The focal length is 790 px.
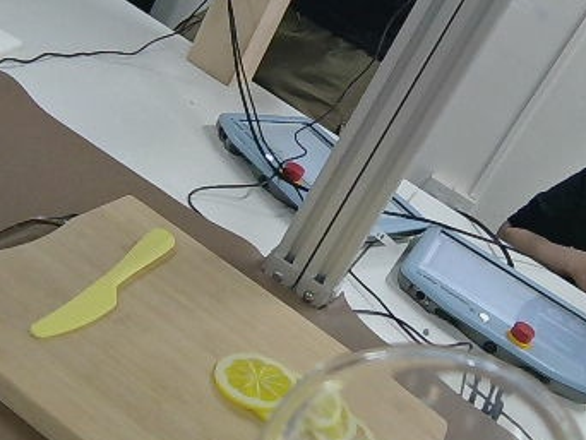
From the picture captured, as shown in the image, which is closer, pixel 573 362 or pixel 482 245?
pixel 573 362

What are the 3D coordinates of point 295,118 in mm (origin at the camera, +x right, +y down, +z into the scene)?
(4, -166, 1294)

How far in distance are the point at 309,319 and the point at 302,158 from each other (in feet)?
1.725

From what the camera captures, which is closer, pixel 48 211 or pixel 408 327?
pixel 48 211

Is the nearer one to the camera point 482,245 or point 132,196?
point 132,196

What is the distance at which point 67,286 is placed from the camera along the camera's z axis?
0.559 meters

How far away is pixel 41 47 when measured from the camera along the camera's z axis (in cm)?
115.6

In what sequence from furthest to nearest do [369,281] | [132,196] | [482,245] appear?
[482,245] → [369,281] → [132,196]

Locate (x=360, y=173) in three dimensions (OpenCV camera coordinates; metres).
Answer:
(0.056, -0.038, 0.650)

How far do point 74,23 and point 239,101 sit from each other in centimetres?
29.1

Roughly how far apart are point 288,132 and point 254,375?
2.361 ft

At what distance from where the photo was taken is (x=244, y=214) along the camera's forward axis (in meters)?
1.009

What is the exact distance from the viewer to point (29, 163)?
69.8cm

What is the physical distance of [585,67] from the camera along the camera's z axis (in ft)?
7.712

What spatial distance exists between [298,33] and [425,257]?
0.739 metres

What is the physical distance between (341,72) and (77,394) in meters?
1.274

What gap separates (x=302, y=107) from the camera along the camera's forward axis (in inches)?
65.95

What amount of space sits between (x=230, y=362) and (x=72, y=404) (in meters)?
0.122

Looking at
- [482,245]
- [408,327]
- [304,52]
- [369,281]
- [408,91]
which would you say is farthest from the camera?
[304,52]

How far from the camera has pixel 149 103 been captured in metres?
1.165

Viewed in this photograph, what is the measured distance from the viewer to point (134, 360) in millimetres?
531

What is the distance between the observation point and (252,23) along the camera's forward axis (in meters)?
1.322

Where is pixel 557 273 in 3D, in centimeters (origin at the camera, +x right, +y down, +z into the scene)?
(51.3, 10.3, 151.9)
